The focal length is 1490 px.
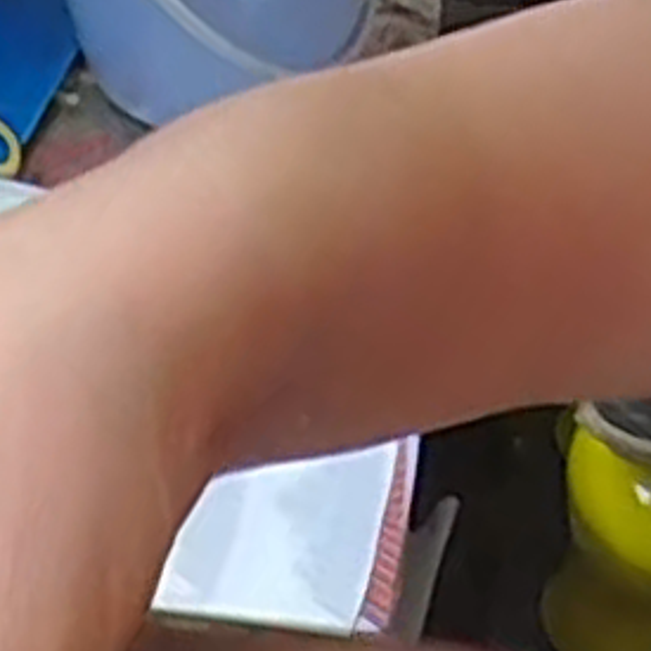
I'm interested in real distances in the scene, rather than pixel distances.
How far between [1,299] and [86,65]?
480 mm

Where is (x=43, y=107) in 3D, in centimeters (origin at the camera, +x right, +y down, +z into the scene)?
(-11.8, -9.1, 62.5)

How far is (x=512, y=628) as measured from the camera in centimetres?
81.7

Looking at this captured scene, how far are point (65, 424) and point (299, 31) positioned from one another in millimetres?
416

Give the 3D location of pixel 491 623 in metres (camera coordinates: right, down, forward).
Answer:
(0.091, 0.163, 0.816)

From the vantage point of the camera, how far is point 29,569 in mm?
162

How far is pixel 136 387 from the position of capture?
176 millimetres

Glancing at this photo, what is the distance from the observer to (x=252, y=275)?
0.193 m

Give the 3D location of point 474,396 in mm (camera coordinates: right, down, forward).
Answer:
(28, 13, 282)

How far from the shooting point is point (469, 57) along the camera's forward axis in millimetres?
251

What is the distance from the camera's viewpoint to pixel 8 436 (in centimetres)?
16.5

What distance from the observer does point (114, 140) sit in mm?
619

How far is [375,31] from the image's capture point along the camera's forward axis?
2.202 ft

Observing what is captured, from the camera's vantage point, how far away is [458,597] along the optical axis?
80.7 cm
